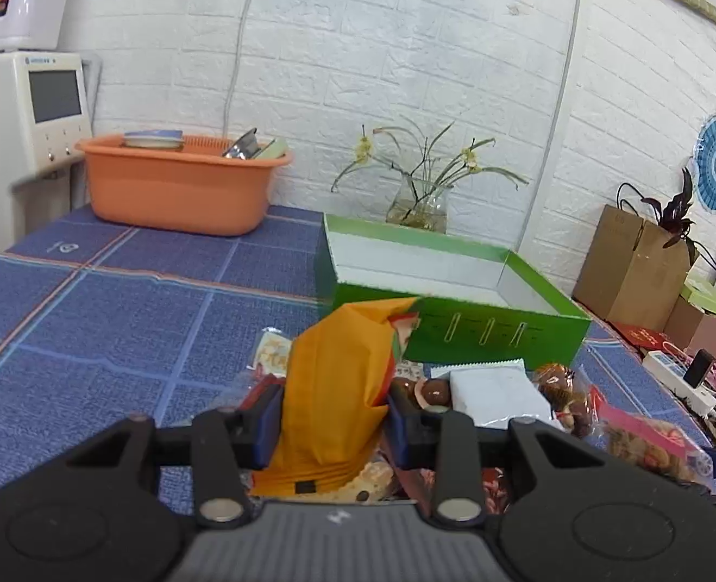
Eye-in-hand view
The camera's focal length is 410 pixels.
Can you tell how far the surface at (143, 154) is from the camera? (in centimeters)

44.9

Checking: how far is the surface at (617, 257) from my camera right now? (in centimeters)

79.6

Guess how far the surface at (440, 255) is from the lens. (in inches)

21.8

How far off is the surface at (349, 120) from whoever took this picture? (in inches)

28.8

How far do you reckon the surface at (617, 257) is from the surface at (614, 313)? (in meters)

0.128

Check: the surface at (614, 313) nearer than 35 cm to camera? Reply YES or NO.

NO

